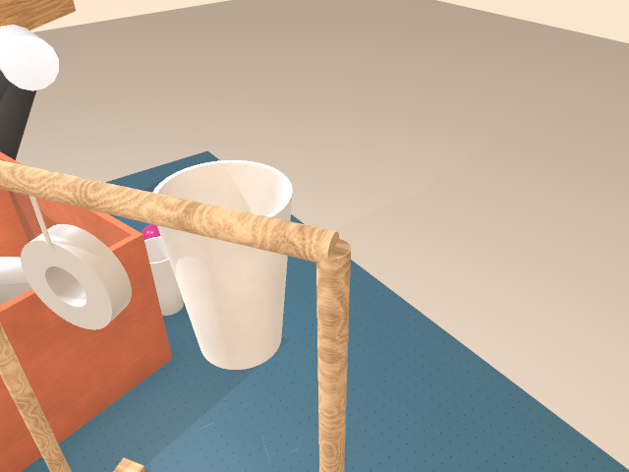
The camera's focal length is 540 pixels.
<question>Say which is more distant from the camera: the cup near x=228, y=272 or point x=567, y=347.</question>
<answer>point x=567, y=347</answer>
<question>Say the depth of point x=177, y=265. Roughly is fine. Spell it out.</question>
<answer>thirty centimetres</answer>
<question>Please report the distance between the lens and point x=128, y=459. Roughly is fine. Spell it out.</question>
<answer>sixty-four centimetres</answer>
